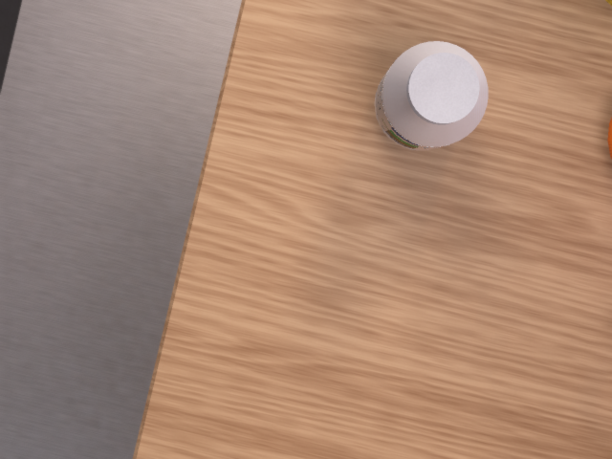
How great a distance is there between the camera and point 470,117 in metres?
0.605

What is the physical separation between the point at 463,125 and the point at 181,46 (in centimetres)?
72.8

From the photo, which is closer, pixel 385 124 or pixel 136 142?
pixel 385 124

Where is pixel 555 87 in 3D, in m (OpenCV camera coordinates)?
(0.127, -0.072, 0.699)

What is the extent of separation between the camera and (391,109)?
612 mm

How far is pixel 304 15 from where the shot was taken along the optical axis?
2.289 feet

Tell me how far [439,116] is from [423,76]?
0.018 metres

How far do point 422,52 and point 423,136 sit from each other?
0.122ft

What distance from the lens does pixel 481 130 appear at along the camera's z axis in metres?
0.700

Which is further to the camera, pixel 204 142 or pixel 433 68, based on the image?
pixel 204 142

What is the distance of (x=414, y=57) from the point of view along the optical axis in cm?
60.5

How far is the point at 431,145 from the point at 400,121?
1.9 cm

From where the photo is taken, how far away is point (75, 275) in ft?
4.281

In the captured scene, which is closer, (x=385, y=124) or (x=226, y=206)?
(x=385, y=124)

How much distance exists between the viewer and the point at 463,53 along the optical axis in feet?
2.003

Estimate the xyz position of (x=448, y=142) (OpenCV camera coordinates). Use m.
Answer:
(0.064, -0.039, 0.615)

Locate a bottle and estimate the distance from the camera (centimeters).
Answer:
(431, 97), 58.0 centimeters

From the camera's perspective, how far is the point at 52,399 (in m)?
1.309
